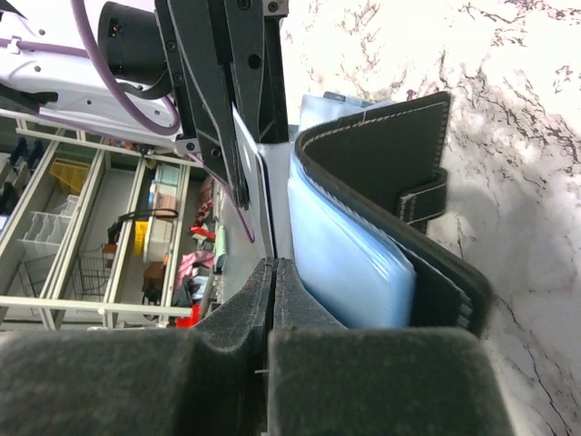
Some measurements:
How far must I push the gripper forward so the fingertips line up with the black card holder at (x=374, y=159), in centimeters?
2.8 cm
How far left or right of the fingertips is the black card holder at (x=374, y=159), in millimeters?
38 mm right
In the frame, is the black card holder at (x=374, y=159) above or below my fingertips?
above
